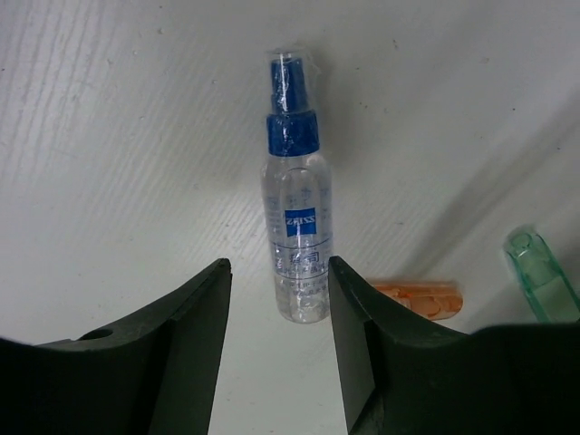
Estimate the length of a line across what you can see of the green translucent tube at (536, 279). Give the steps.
True size ≈ 2.5 cm
Endpoints: (522, 288), (559, 267)
Size in the image = √((559 − 522)² + (288 − 267)²) = 43 px
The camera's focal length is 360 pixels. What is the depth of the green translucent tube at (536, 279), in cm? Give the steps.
Depth = focal length × true size / size in the image = 360 × 2.5 / 43 = 20.9 cm
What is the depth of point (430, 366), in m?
0.04
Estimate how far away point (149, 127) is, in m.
0.17
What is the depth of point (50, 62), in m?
0.15
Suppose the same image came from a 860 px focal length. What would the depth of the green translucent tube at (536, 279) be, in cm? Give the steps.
Depth = focal length × true size / size in the image = 860 × 2.5 / 43 = 50.0 cm
